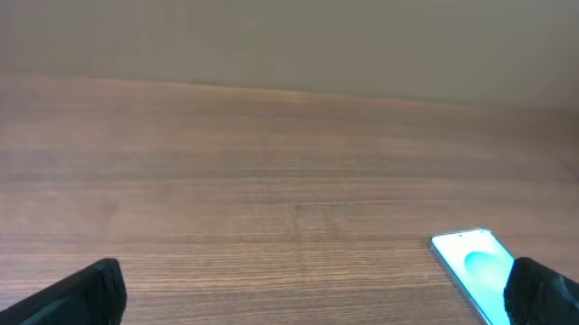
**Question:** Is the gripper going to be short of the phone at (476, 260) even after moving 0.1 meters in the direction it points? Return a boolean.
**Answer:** true

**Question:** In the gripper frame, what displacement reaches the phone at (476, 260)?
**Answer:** right by 0.141 meters, down by 0.178 meters, forward by 0.197 meters

